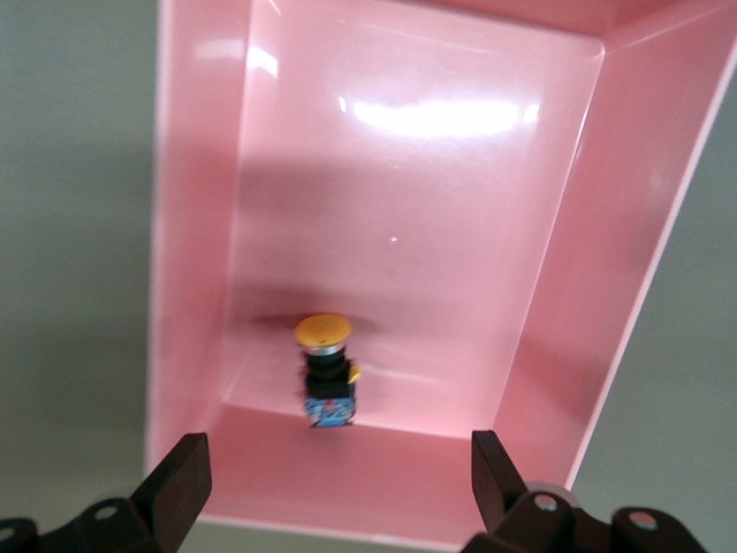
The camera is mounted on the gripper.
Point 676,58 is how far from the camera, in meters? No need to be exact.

Measured from the camera, point 676,58 is 0.21 meters away.

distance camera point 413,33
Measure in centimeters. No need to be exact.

In camera coordinates, point 413,33 has a depth of 27 centimeters.

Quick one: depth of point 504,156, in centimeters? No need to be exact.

Seen from the camera, point 504,156 lies at a depth of 29 centimeters.

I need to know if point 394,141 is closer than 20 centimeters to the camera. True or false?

false

